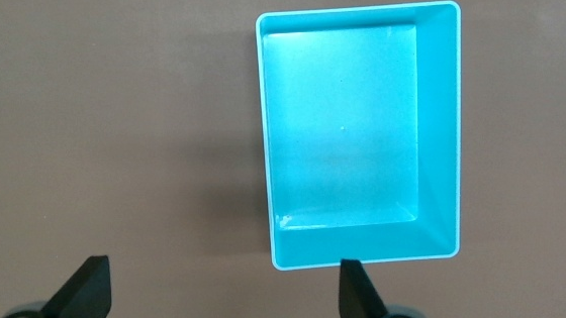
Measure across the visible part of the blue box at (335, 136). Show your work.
Actual span ≈ 25.2 cm
Edge pixels: (264, 141), (459, 129)
Apparent span = √((459 − 264)² + (141 − 129)²) = 195 px
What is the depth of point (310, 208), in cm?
58.9
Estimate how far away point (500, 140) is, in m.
0.580
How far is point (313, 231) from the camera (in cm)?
58.3
